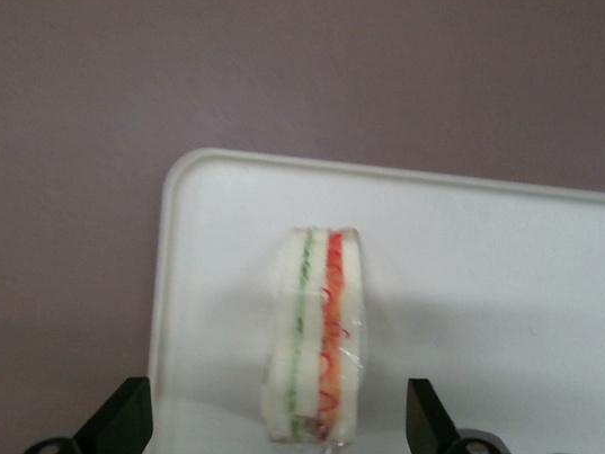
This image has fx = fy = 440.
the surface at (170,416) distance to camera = 31.8 cm
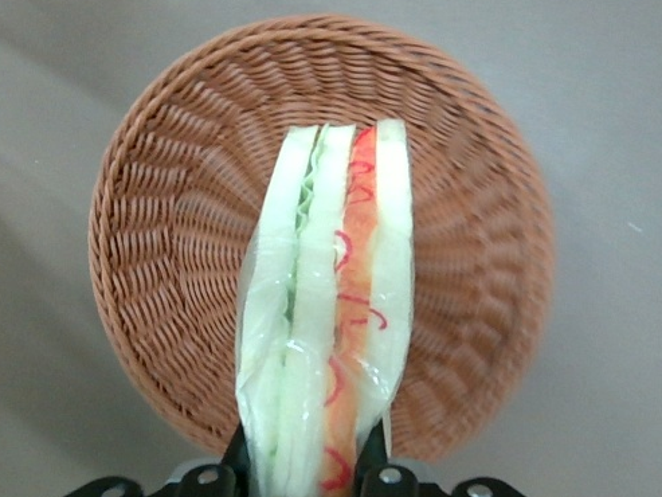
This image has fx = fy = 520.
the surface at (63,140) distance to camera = 40.0 cm
